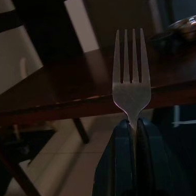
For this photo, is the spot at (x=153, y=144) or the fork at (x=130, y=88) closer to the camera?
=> The spot at (x=153, y=144)
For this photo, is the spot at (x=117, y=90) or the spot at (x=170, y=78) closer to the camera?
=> The spot at (x=117, y=90)
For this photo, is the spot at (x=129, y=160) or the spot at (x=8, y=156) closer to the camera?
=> The spot at (x=129, y=160)
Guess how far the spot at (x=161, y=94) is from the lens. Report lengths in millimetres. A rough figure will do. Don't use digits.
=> Five hundred thirty millimetres
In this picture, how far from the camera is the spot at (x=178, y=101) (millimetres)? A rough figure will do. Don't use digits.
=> Five hundred thirty millimetres
